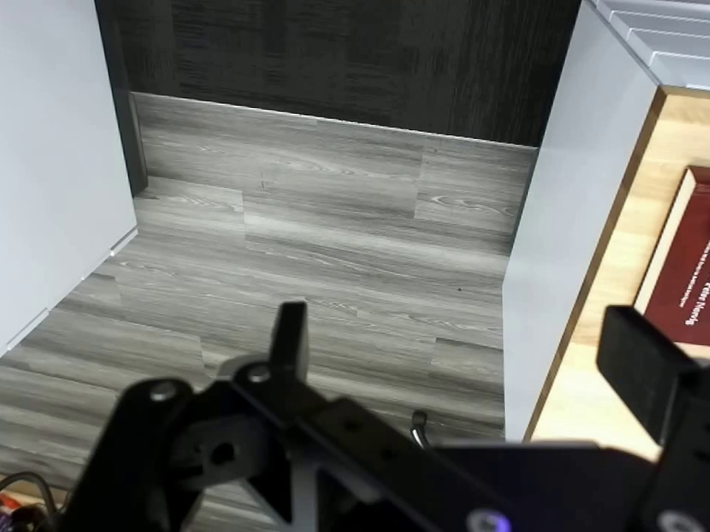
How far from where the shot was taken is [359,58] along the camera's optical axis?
4.581 feet

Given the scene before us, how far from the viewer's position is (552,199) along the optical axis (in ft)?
3.477

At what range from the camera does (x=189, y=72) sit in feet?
4.958

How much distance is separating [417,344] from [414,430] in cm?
40.2

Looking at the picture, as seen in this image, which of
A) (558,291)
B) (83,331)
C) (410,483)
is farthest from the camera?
(83,331)

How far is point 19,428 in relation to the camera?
279.1 centimetres

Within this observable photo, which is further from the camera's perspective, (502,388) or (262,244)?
(502,388)

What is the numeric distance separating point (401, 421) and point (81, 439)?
167.5cm

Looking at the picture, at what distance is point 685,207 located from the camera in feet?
1.748

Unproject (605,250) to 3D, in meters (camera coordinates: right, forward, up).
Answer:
(0.284, 0.616, 0.017)

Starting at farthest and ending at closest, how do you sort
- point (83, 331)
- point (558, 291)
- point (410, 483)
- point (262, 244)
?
1. point (83, 331)
2. point (262, 244)
3. point (558, 291)
4. point (410, 483)

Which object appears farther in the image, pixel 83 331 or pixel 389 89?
pixel 83 331

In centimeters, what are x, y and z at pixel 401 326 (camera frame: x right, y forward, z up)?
(16.3, 188.6, -21.0)

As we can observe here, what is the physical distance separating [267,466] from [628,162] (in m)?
0.593

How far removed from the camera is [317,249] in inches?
69.83

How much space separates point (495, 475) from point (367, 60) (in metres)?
1.423

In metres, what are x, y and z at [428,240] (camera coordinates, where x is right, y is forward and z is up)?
(0.226, 1.670, 0.079)

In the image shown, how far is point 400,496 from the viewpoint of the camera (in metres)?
0.074

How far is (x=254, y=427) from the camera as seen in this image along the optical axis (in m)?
0.113

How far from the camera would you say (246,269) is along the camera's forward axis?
1.884 m

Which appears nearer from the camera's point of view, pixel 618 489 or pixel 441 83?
pixel 618 489

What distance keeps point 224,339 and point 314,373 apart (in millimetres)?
375

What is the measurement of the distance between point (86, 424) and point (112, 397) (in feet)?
1.017
